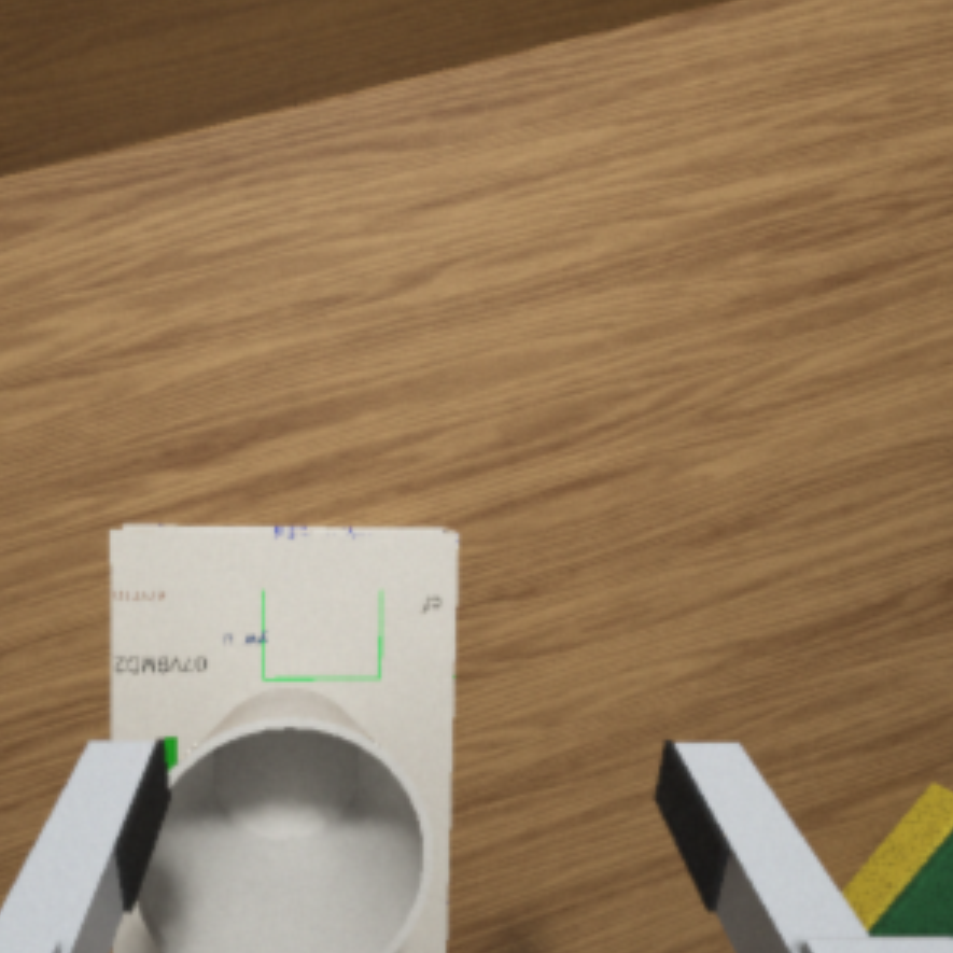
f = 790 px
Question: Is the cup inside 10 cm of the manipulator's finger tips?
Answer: Nope.

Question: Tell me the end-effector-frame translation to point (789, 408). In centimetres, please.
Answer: 17.5 right, then 3.1 up, then 19.9 forward

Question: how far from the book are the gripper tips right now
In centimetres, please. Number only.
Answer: 14.1

